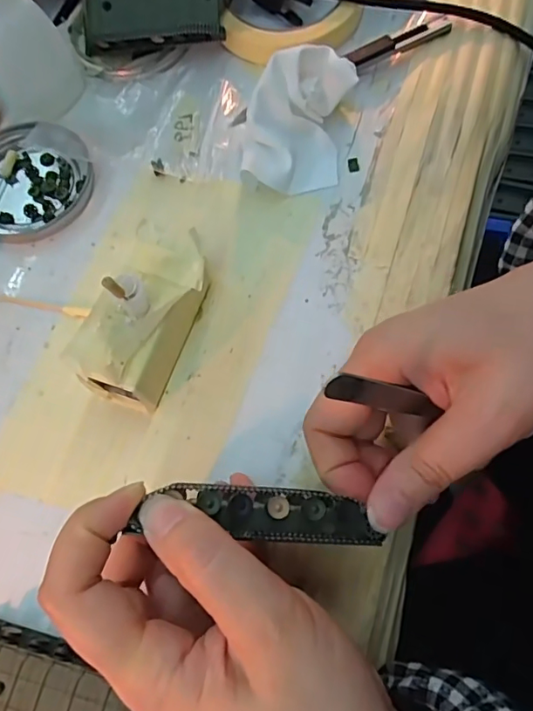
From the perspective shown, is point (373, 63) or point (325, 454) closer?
point (325, 454)

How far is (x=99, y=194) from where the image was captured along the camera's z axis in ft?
1.002

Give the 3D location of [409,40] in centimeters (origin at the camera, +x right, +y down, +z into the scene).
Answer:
(8.5, -18.5, 31.6)

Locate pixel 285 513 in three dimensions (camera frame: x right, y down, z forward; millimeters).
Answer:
(7, 57, 184)

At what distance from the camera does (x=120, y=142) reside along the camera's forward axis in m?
0.311

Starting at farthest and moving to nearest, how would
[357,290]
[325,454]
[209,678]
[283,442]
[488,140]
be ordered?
1. [488,140]
2. [357,290]
3. [283,442]
4. [325,454]
5. [209,678]

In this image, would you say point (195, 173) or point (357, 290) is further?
point (195, 173)

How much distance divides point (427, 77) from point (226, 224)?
14.7 cm

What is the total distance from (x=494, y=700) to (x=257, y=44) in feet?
1.176

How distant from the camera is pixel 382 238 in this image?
0.281 metres

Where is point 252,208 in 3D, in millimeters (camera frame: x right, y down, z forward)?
(-8, -81, 294)

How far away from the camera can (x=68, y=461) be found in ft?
0.830

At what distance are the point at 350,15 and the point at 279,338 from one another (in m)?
0.214

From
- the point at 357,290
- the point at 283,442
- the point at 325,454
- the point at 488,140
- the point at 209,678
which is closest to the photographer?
the point at 209,678

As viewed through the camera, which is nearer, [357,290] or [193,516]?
[193,516]

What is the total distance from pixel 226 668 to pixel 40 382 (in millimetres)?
176

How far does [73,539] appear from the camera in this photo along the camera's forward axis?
0.162 meters

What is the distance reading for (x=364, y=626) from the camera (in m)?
0.215

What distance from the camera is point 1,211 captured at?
0.313m

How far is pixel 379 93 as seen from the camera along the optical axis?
0.320 meters

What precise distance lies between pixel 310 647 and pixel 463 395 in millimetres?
95

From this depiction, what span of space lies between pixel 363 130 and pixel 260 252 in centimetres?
10.0

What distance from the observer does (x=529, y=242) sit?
0.241 metres
